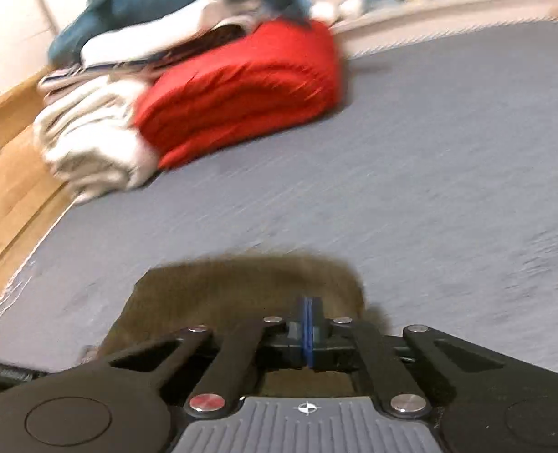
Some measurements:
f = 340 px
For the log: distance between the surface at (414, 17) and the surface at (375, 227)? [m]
1.002 m
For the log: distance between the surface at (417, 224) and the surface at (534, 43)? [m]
0.818 m
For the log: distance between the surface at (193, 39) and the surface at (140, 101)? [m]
0.255 m
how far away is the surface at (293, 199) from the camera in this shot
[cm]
61.1 cm
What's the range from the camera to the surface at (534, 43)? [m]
0.684 m
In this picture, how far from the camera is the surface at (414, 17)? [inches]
39.5 in
